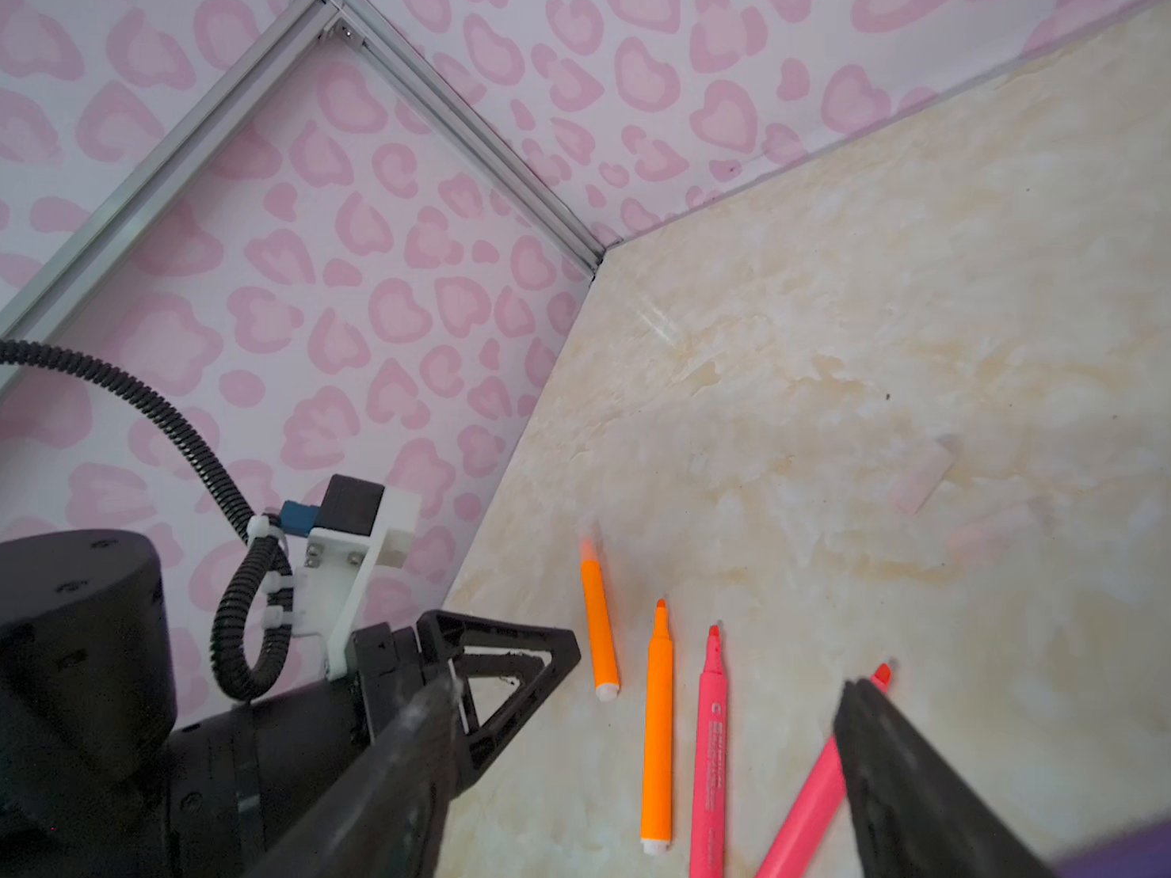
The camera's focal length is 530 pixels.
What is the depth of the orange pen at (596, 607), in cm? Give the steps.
Real size ≈ 12.0 cm
Endpoints: (587, 537), (609, 700)
Size in the image = √((609 − 587)² + (700 − 537)²) = 164 px
Distance from the camera = focal length × real size ÷ size in the image = 530 × 12.0 ÷ 164 = 38.8 cm
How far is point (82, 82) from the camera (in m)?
0.46
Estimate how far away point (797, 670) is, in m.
0.27
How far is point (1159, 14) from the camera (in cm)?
31.8
